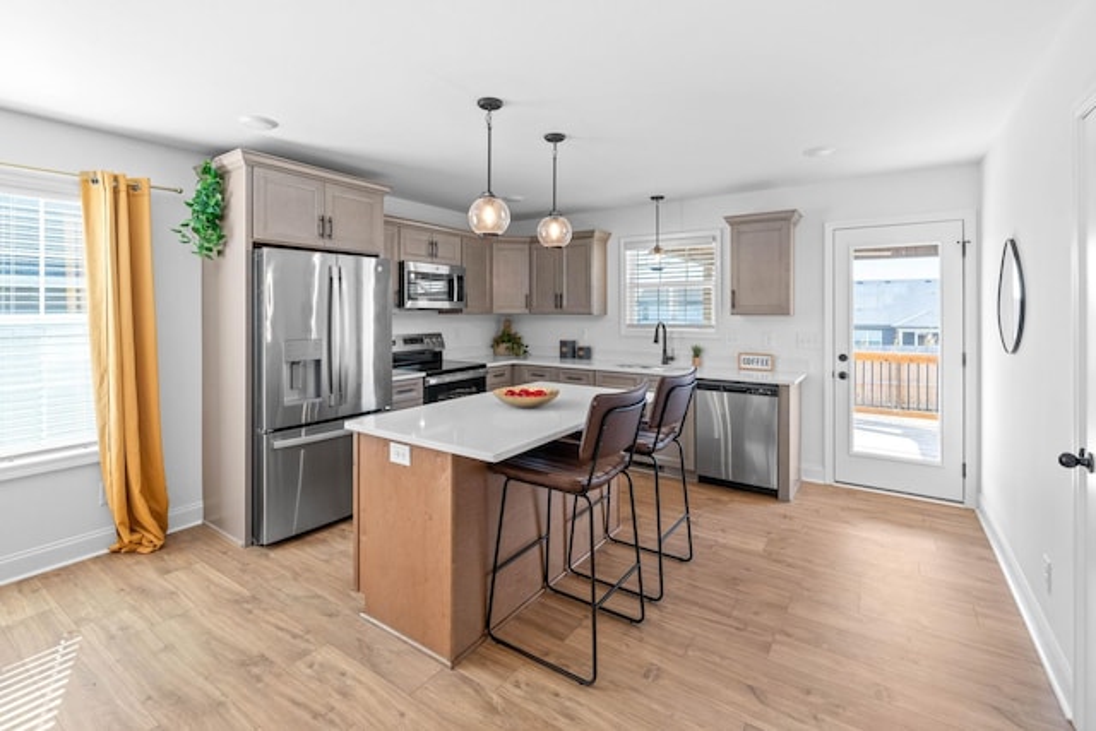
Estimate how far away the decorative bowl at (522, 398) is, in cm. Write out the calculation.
Edge pixels: (494, 395), (558, 395)
Real size ~ 32.6 cm
Apparent size = 558 - 494 = 64 px
Focal length ~ 550 px
Depth = focal length * real size / apparent size = 550 * 32.6 / 64 = 280.2 cm
